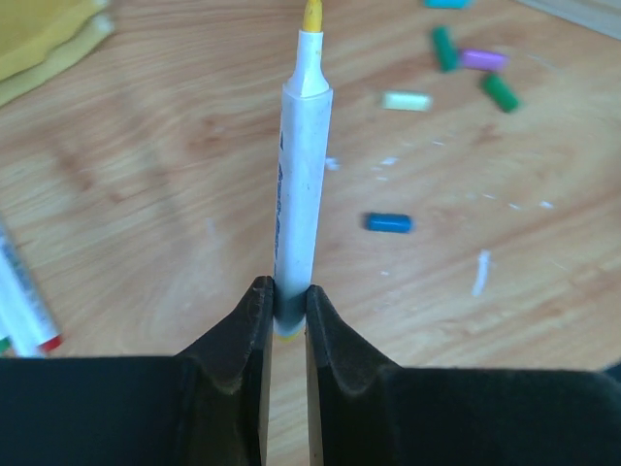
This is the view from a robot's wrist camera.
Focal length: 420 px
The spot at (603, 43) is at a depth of 13 inches.
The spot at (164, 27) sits 11 inches from the camera.
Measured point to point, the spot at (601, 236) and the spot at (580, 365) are 4 inches apart.
